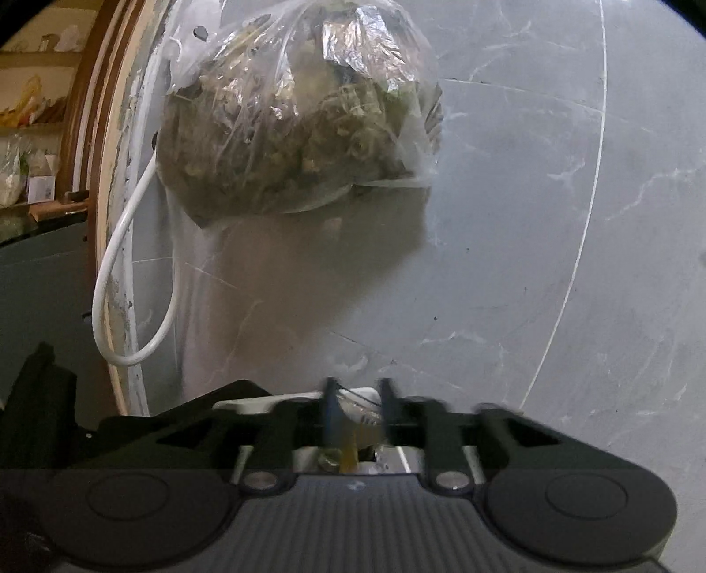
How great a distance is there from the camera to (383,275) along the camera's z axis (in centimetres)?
34.1

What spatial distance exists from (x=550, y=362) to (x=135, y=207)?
0.552 m

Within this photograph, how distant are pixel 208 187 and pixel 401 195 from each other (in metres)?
0.184

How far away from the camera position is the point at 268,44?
19.8 cm

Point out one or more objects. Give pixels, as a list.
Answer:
- white cable (102,273)

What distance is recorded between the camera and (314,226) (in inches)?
14.79

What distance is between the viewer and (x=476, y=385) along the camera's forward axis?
30.9 cm

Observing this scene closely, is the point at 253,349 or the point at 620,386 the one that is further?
the point at 253,349

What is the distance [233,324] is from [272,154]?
33.4 centimetres

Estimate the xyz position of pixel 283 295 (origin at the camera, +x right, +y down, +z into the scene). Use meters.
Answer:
(-0.095, -0.010, 0.421)

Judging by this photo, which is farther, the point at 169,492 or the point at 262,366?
the point at 262,366

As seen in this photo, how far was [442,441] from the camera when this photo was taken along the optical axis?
0.070 metres

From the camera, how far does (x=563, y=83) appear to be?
203 mm

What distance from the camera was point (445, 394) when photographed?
329mm

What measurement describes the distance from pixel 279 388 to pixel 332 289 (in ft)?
0.608

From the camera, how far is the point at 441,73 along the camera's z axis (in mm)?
261

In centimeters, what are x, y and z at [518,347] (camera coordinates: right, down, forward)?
(15.2, 4.1, 28.1)

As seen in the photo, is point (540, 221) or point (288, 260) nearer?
point (540, 221)
